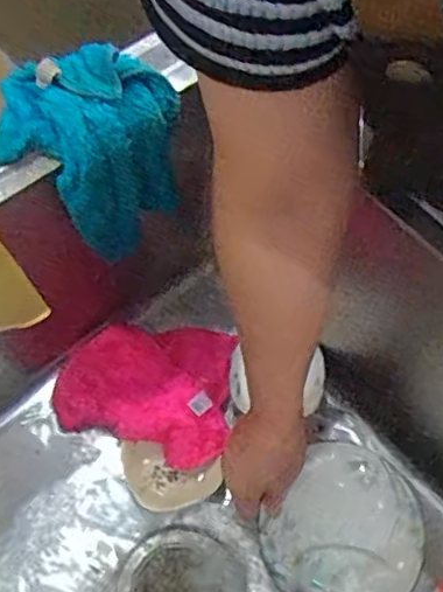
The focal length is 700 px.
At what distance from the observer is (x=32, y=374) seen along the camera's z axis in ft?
2.212

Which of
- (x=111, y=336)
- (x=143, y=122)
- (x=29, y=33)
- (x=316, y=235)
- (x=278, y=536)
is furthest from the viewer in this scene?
(x=29, y=33)

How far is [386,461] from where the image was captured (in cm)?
67.4

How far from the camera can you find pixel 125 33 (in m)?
1.064

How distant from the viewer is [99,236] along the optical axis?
21.21 inches

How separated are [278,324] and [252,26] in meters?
0.237

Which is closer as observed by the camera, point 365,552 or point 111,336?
point 365,552

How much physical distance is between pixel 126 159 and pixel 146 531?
354 millimetres

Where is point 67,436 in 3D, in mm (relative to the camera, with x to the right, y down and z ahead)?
(-149, 135, 680)

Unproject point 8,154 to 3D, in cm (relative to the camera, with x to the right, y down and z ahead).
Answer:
(-14.6, -9.7, 47.5)

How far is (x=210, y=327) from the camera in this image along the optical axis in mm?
740

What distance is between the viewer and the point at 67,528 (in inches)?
25.56

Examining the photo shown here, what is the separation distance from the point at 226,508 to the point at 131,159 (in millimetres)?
345

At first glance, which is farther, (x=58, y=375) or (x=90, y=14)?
(x=90, y=14)

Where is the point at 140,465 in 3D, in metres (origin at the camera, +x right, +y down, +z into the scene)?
(-0.076, 0.158, 0.661)

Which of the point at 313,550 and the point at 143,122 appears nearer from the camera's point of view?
the point at 143,122

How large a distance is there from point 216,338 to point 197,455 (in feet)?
0.415

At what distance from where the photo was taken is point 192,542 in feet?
2.146

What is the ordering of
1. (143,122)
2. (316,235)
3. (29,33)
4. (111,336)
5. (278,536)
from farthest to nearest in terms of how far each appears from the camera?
(29,33), (111,336), (278,536), (143,122), (316,235)

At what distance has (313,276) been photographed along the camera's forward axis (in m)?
0.451

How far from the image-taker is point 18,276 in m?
0.504

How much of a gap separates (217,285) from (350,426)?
20.1 cm

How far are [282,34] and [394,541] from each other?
505 mm
